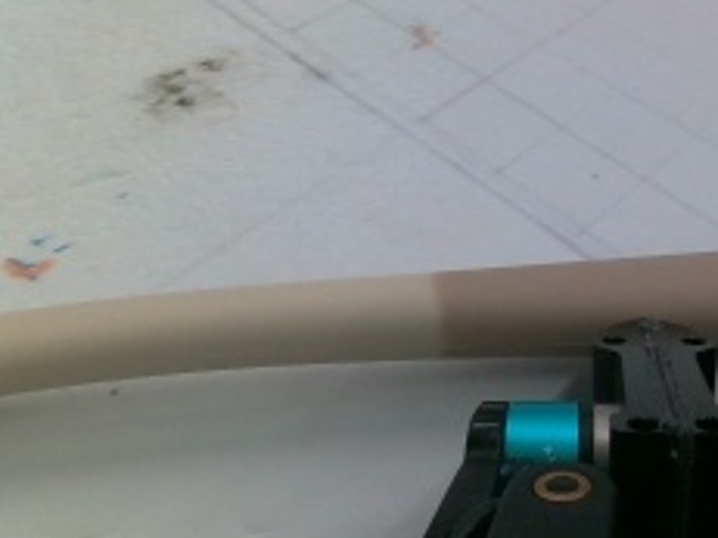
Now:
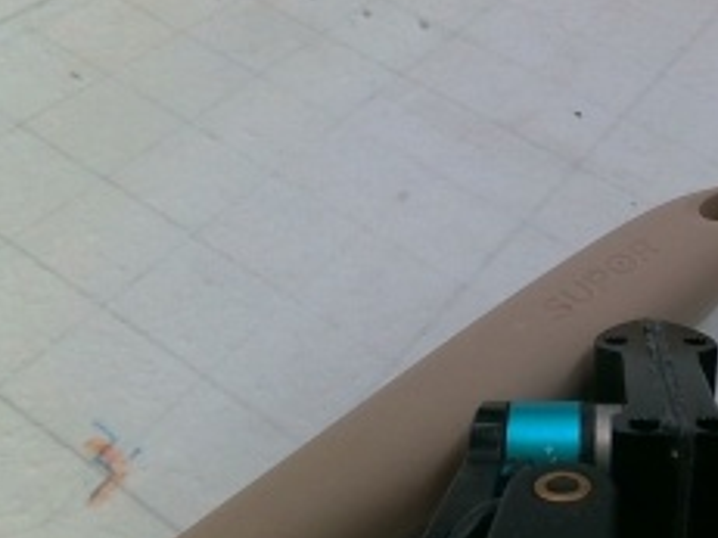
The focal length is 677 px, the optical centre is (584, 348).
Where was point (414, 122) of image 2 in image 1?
out of view
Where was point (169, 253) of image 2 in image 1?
out of view
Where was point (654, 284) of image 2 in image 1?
moved
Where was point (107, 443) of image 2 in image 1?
[419, 28]
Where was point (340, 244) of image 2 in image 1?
out of view
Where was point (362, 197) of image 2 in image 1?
out of view
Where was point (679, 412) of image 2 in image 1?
on the gripper
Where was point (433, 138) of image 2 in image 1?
out of view
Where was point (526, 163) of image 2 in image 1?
out of view
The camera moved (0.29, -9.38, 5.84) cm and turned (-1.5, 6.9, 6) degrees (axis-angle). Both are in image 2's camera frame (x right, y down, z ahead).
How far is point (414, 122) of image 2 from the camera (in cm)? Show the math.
Match in image 1: out of view, so can't triangulate
Depth by eye ≈ 14.7 cm
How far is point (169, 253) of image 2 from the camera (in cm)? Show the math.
Match in image 1: out of view, so can't triangulate
Depth by eye ≈ 12.2 cm
